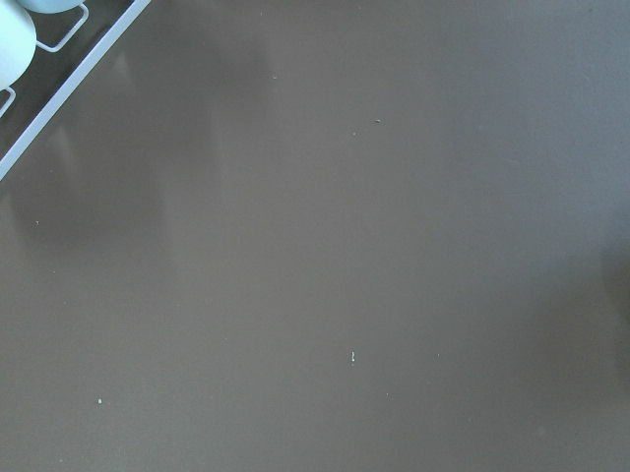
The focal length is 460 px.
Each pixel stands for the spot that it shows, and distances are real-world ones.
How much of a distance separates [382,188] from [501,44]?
15.1 centimetres

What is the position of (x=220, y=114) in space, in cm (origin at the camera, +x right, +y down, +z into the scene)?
(-7.7, -10.0, 36.9)

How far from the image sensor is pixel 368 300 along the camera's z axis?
14.68 inches

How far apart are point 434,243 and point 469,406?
5.41 inches

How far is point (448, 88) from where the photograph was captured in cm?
37.1

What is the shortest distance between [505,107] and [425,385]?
236 mm

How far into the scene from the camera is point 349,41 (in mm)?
369

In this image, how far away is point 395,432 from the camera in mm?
375

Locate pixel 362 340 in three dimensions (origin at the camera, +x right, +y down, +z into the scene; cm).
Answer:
(3.9, 8.3, 37.3)

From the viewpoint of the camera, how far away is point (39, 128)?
36.5cm

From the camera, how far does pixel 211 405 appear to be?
373 millimetres

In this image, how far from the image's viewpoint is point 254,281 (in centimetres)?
37.1

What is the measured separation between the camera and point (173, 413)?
0.373 metres

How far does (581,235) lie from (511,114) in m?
0.114

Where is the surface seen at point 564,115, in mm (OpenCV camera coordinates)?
(203, -101, 372)

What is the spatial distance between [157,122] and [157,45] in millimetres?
61

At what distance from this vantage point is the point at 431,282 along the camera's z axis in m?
0.373

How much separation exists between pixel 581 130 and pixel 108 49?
0.388m
